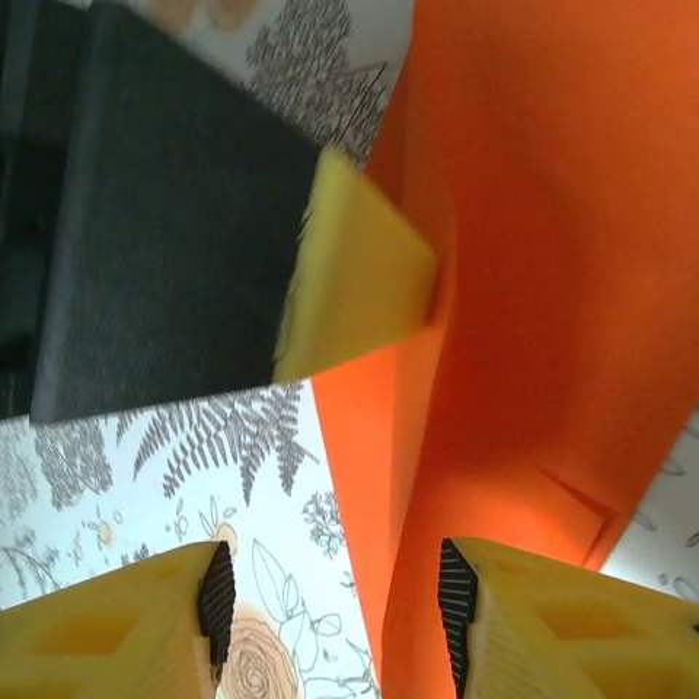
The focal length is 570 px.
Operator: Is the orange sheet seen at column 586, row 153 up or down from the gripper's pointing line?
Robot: up
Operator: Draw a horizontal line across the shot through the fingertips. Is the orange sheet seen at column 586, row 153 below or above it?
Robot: above
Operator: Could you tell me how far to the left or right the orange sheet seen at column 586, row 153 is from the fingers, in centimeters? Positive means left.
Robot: -5.4
